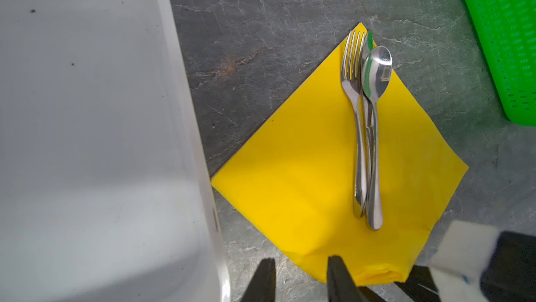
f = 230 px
Operator: For someone behind the camera facing the same way, is the fork seen at (x=352, y=84) on their left-hand side?
Robot: no
Operator: To look directly at the fork seen at (x=352, y=84), should a person sharing the camera's viewpoint turn left or right?
Robot: right
